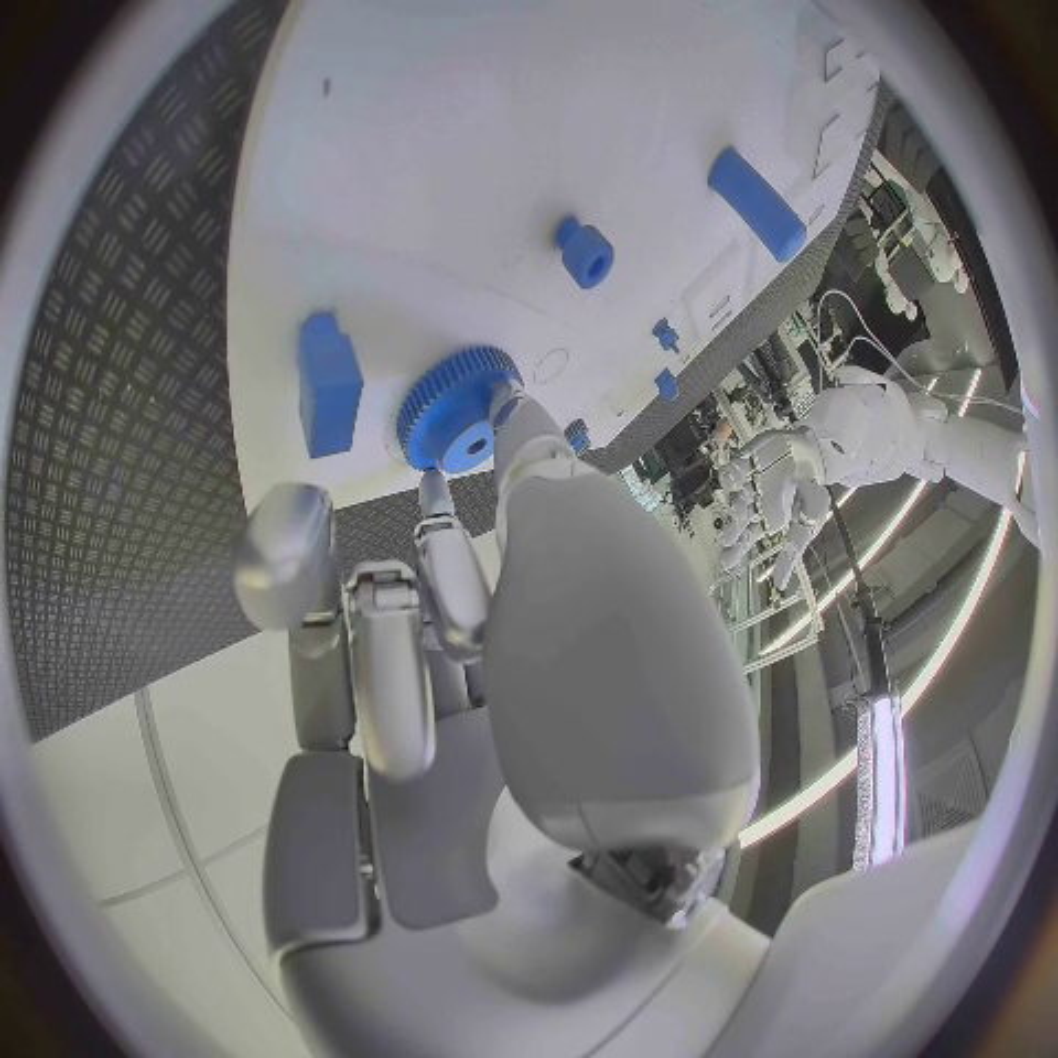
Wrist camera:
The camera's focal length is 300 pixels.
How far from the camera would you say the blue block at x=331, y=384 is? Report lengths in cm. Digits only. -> 5.6
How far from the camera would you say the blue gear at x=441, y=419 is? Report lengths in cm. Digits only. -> 11.5
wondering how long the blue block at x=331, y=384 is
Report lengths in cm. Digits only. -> 3.1
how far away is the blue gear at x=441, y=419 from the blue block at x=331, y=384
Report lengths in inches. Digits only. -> 2.4
